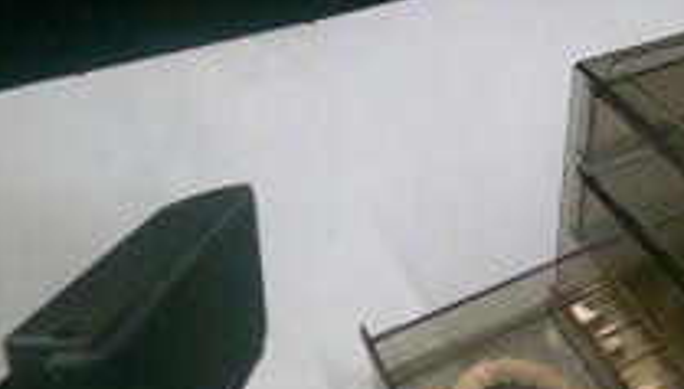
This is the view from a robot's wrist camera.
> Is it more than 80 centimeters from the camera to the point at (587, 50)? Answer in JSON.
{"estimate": false}
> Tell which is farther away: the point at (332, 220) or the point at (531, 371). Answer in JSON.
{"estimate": "point at (332, 220)"}
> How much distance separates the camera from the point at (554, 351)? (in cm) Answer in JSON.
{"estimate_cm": 24.2}
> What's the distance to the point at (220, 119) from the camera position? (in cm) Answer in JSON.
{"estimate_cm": 37.6}
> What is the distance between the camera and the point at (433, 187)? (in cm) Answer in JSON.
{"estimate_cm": 32.1}
